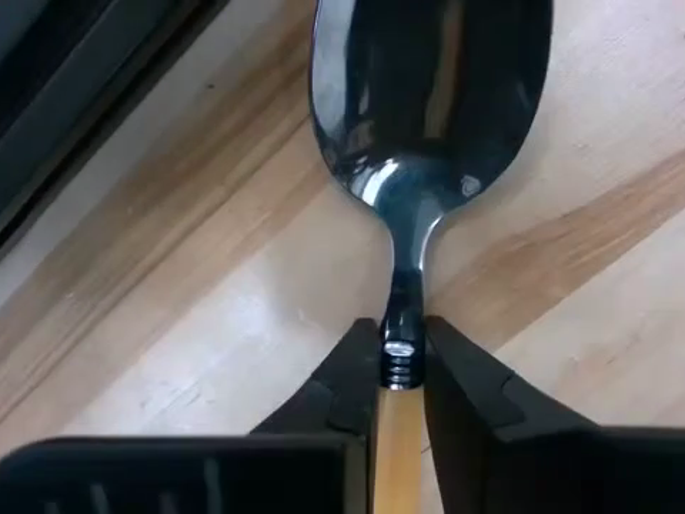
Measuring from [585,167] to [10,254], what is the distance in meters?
0.112

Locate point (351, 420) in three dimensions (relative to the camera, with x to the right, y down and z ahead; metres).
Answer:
(0.001, 0.022, 0.061)

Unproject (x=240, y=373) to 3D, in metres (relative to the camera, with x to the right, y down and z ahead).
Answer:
(-0.022, 0.025, 0.101)

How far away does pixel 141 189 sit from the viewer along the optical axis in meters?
0.087

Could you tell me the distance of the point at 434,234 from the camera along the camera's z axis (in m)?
0.090

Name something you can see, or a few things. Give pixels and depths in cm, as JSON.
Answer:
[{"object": "orange spoon", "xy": [413, 170], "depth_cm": 8.3}, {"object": "desk", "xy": [640, 286], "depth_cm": 9.3}]

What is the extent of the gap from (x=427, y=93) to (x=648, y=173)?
45mm

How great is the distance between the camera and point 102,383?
103 millimetres

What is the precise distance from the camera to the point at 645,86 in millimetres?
79

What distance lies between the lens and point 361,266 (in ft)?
0.302

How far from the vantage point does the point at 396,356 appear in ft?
0.302

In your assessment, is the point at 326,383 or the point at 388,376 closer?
the point at 326,383

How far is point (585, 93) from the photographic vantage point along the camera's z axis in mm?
80

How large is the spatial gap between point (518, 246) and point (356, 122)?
4.0 centimetres

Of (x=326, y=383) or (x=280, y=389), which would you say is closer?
(x=326, y=383)

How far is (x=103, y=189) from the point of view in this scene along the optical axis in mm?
87
